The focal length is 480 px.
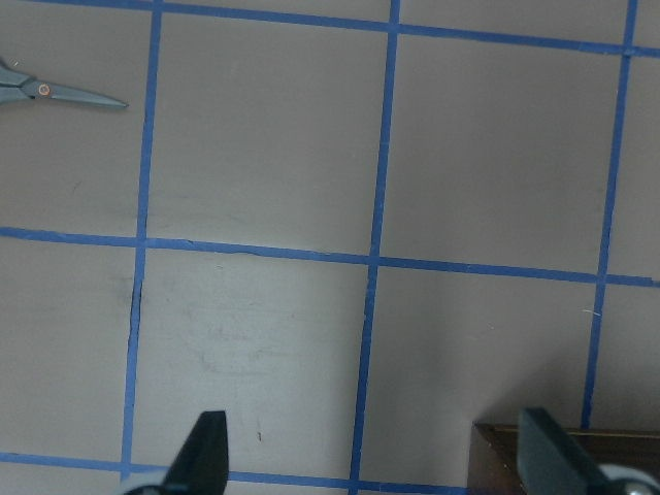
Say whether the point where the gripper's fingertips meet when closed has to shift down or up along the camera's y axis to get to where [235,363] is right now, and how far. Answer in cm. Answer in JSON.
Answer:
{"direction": "down", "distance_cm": 6.4}

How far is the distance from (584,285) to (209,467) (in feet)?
1.575

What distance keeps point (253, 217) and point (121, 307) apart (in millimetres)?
166

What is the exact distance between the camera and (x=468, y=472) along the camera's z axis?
50.0 centimetres

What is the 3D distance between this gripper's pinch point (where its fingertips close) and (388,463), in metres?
0.387

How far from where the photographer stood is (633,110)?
1.631ft

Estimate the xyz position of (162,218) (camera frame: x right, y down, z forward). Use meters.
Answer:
(-0.178, -0.029, 0.492)

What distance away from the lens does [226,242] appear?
494mm

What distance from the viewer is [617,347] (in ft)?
1.659

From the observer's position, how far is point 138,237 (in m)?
0.493

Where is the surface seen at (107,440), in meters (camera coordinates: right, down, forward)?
(-0.238, 0.204, 0.499)

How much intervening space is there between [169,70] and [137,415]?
0.359 metres

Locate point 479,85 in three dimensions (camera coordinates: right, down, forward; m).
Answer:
(0.149, -0.167, 0.493)

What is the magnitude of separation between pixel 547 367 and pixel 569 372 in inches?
0.99

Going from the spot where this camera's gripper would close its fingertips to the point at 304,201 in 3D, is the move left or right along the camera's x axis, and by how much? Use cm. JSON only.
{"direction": "left", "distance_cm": 4.3}

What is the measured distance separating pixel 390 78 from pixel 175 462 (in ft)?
1.472

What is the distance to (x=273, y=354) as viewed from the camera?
0.499 meters

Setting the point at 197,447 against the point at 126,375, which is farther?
the point at 126,375

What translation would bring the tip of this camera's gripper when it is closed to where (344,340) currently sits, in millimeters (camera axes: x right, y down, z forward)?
(-1, 40, 340)

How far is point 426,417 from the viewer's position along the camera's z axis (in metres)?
0.504

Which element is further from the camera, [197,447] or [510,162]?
[510,162]

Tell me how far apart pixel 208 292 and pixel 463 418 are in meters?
0.299

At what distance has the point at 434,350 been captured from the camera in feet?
1.647

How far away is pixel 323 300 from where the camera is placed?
498 mm
